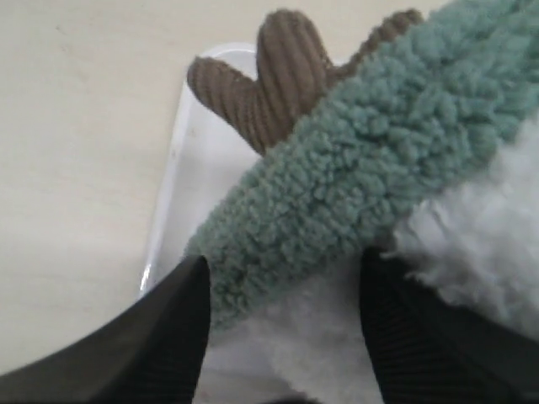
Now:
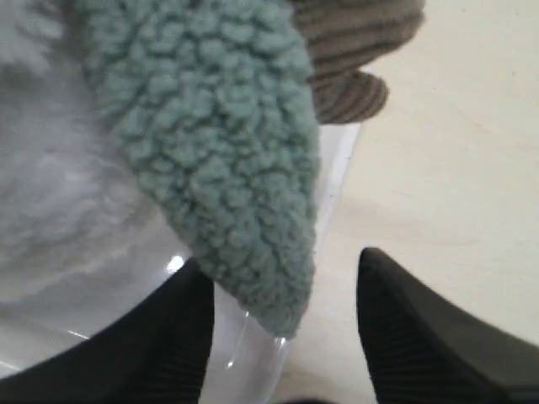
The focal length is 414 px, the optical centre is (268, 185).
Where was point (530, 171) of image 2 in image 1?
out of view
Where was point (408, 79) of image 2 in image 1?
out of view
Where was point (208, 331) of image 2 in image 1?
on the gripper
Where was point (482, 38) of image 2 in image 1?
out of view
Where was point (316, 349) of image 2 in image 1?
out of view
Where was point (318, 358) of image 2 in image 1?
out of view
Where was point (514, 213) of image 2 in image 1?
out of view
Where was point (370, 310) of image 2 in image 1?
on the gripper
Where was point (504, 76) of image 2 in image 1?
out of view
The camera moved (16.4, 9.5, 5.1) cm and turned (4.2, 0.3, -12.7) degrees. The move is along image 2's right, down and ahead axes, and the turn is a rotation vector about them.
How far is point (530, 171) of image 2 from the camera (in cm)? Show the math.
In image 1: out of view, so can't triangulate
Depth by eye ≈ 22.7 cm
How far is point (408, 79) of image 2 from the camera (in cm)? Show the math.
In image 1: out of view, so can't triangulate
Depth by eye ≈ 23.2 cm
